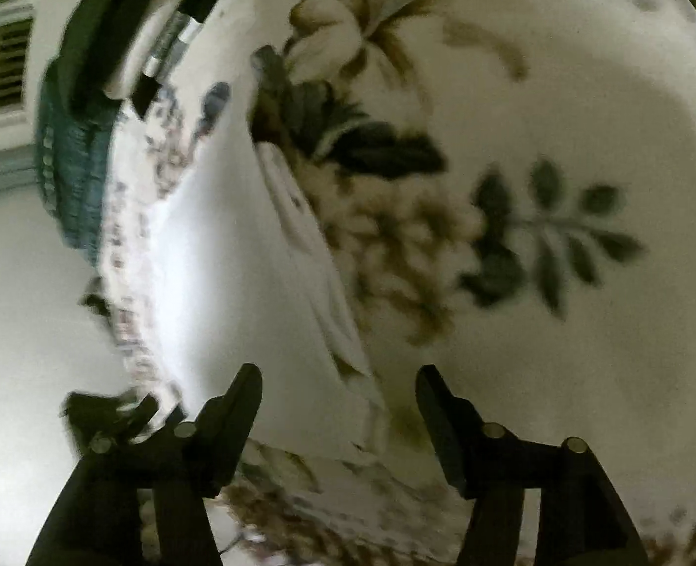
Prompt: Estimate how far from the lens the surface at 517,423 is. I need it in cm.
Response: 9.9 cm

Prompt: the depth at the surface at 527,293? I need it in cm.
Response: 8.9 cm

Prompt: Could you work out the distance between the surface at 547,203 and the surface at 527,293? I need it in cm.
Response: 3.0 cm

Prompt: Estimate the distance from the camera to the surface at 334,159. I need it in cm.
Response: 12.7 cm

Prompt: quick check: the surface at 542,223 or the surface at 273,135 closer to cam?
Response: the surface at 542,223

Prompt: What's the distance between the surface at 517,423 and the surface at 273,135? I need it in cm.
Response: 18.2 cm

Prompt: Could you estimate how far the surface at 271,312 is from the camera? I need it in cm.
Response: 18.1 cm

